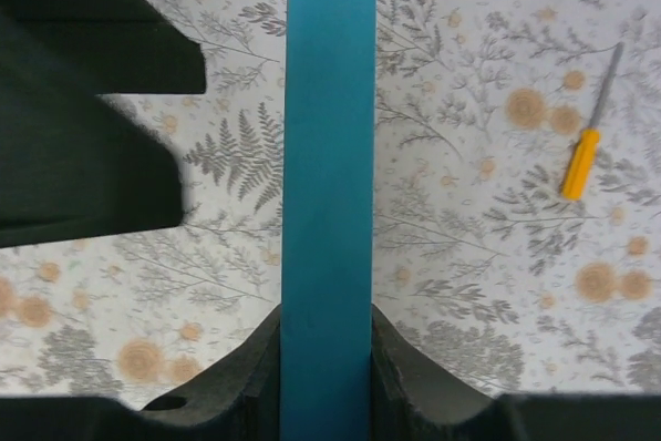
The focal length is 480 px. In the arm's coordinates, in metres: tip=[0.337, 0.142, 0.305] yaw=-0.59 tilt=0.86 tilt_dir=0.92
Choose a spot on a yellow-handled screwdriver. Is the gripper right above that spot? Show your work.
Yellow-handled screwdriver: pixel (580, 166)
Going straight down, the gripper lands at: (326, 313)
Offset right in the picture ≈ 0.254 m
Offset up in the picture ≈ 0.094 m
Picture right, in the arm's axes = (cos(yaw), sin(yaw)) = (cos(-0.59), sin(-0.59)) = (0.831, -0.556)
Picture up, in the arm's axes = (-sin(yaw), cos(yaw)) = (0.556, 0.831)
Move = offset right × picture right + offset up × picture up = 0.254 × (0.831, -0.556) + 0.094 × (0.556, 0.831) = (0.263, -0.063) m
Target = tip + move = (0.337, 0.142) + (0.263, -0.063) = (0.600, 0.079) m
Length of the move = √(0.263² + (-0.063)²) = 0.270 m
Lined up (within 0.02 m)? 0.270 ≥ 0.02, so no
